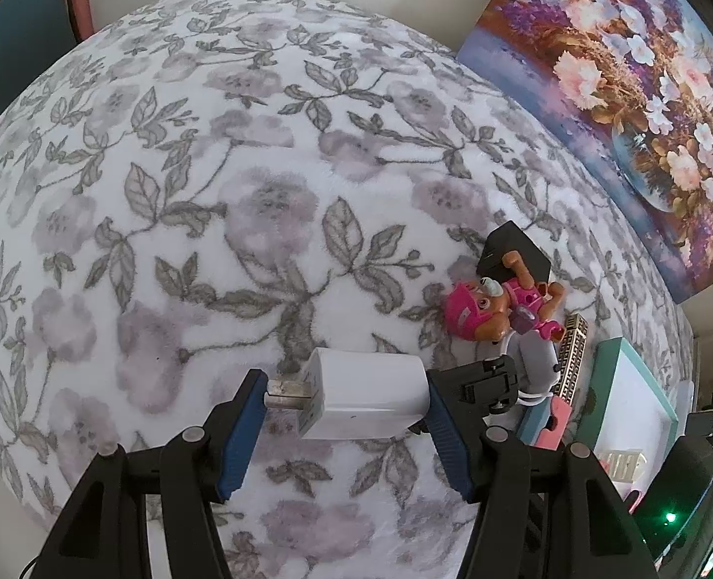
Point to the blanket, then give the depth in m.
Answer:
(194, 180), 0.177 m

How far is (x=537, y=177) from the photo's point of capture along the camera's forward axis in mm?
269

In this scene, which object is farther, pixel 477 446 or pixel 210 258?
pixel 210 258

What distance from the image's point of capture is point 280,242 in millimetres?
180

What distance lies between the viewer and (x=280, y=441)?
0.148m

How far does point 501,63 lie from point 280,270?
1.288 feet

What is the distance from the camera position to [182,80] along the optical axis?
0.201 m

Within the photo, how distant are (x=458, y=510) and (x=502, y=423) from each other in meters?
0.069

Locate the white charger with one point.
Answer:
(368, 398)

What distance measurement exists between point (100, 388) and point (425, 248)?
230mm

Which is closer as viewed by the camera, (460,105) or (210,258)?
(210,258)

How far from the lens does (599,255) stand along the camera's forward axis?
26.8 centimetres

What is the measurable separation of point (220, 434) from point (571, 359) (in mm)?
249

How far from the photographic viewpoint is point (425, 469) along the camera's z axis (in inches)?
6.37

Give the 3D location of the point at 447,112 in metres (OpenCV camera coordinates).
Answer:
(0.094, -0.180, 0.262)

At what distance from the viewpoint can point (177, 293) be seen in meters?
0.155

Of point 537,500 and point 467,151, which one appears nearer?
point 537,500

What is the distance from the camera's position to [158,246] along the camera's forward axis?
15.9 centimetres

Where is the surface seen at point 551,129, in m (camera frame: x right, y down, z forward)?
(0.275, -0.225, 0.317)
